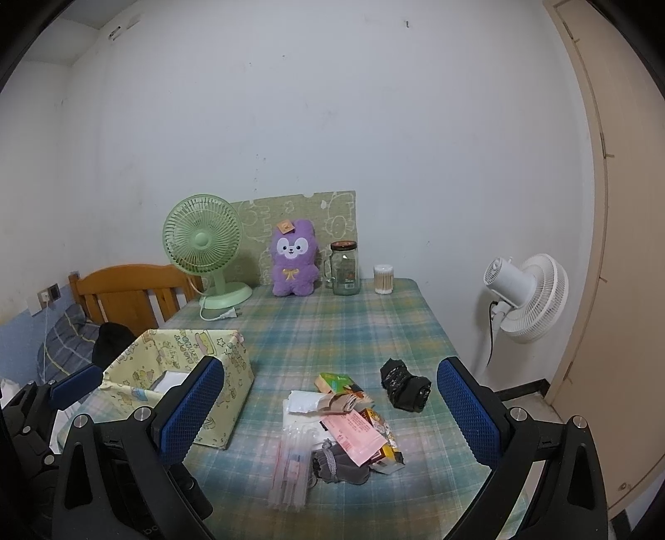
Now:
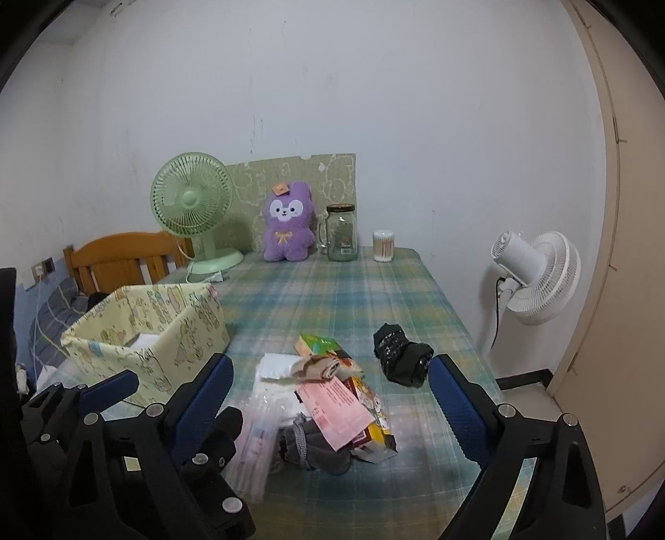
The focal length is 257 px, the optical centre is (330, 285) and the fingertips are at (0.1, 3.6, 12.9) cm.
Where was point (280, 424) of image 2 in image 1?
[312, 449]
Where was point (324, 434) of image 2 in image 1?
[349, 455]
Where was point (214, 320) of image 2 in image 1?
[242, 362]
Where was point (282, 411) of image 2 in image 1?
[312, 439]
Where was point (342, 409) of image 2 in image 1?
[361, 435]
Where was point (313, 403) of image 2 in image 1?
[337, 431]
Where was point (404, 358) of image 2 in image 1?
[407, 390]
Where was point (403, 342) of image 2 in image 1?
[405, 375]
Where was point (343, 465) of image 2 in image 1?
[363, 477]
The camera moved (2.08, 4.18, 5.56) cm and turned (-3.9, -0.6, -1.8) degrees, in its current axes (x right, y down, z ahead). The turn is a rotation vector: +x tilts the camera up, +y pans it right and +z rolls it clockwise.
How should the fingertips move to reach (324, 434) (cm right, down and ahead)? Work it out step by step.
Same point in image 1: (349, 455)
Lens distortion: too large to triangulate
Depth ≈ 17.5 cm
Right of the camera ≈ -0.5 cm
Down from the camera ≈ 11.6 cm
From the fingertips = (right, down, depth) - fingertips = (-0.5, 11.6, 17.5) - (0.1, 3.6, 12.9) = (-0.6, 8.0, 4.6) cm
Between the fingers? no
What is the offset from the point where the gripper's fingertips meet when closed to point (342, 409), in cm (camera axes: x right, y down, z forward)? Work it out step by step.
Same point in image 1: (361, 435)
Lens distortion: too large to triangulate
Depth ≈ 18.7 cm
Right of the camera ≈ 1.0 cm
Down from the camera ≈ 9.8 cm
From the fingertips = (right, down, depth) - fingertips = (1.0, 9.8, 18.7) - (0.1, 3.6, 12.9) = (0.9, 6.2, 5.8) cm
Between the fingers? no
